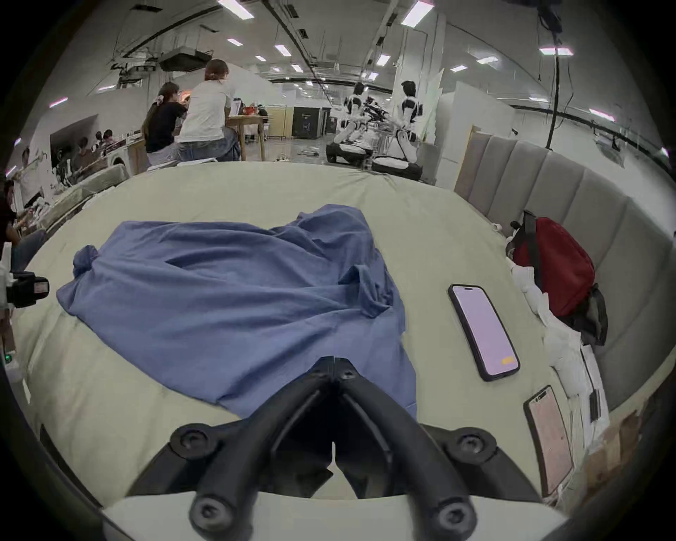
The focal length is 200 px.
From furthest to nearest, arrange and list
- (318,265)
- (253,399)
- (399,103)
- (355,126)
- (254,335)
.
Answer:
(355,126), (399,103), (318,265), (254,335), (253,399)

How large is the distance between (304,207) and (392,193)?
0.341 metres

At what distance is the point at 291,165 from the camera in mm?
792

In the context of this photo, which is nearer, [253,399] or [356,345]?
[253,399]

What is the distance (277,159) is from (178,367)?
11.544 feet

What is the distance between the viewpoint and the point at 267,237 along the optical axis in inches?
11.22

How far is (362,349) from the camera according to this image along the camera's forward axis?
18.3 centimetres

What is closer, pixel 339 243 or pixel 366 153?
pixel 339 243

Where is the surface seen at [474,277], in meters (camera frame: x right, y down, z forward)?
(0.256, 0.013, 0.321)

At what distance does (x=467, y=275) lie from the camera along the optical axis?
32.3 centimetres

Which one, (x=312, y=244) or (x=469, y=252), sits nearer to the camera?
(x=312, y=244)

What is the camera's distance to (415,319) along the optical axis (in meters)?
0.236

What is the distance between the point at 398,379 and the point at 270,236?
0.825ft

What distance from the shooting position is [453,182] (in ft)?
8.030

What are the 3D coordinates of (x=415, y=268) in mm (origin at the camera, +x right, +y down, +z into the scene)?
(129, -4, 319)

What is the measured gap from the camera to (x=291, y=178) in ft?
2.040

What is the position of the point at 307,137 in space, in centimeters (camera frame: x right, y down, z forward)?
(-107.0, -465.6, 597.1)

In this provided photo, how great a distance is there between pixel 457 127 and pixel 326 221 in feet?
9.663

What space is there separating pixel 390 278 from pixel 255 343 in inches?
7.41

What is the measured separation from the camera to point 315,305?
221 mm

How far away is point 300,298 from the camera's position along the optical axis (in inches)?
8.78

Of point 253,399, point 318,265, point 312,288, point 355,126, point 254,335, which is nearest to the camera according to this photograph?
point 253,399

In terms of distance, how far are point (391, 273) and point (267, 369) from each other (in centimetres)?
21.9
